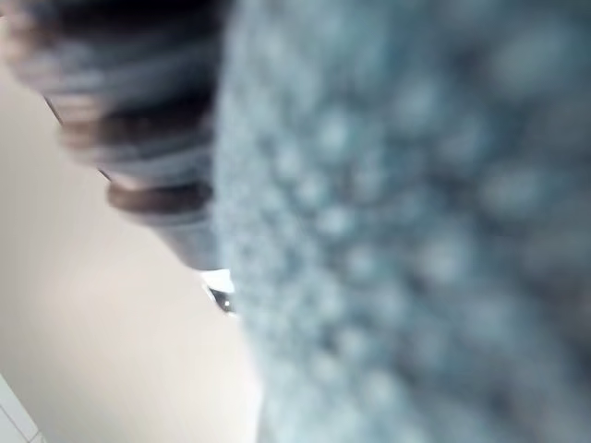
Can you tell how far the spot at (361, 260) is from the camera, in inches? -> 1.4
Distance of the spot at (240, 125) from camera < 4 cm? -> no
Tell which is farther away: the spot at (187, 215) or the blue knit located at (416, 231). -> spot at (187, 215)
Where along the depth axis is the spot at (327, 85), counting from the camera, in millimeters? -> 36
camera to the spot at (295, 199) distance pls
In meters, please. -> 0.044
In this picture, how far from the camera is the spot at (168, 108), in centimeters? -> 8.1
